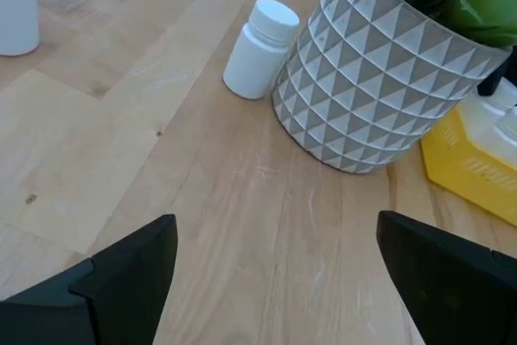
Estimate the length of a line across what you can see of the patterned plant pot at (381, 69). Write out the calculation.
Physical span ≈ 12.2 cm
Edges: (337, 167), (421, 13)
Span in the image = √((421 - 337)² + (167 - 13)²) = 175 px
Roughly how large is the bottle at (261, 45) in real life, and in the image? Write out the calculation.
Physical span ≈ 7.6 cm
Edges: (239, 94), (282, 3)
Span in the image = √((282 - 239)² + (94 - 3)²) = 101 px
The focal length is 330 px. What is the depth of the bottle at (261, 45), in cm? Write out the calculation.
Depth = focal length × physical span / span in the image = 330 × 7.6 / 101 = 24.8 cm
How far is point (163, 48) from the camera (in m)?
0.280
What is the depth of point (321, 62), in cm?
23.1
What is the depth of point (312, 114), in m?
0.249
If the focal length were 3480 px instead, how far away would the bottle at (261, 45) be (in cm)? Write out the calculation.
Depth = focal length × physical span / span in the image = 3480 × 7.6 / 101 = 261.9 cm
